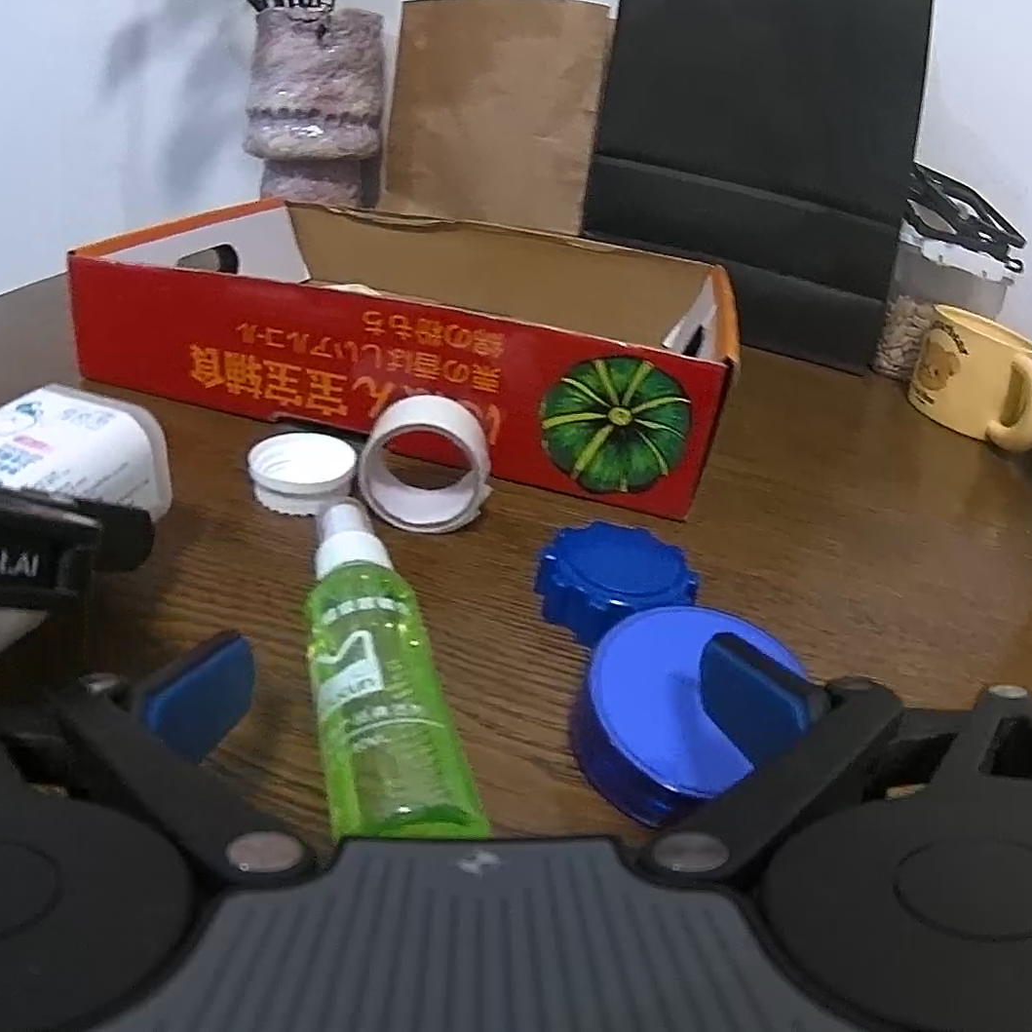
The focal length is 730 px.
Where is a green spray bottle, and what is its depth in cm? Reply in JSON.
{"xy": [400, 779], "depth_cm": 13.5}
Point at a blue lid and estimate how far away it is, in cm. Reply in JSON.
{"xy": [600, 572], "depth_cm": 23.0}
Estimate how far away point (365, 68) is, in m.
0.60
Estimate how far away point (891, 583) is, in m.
0.27
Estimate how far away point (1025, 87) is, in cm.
47.1
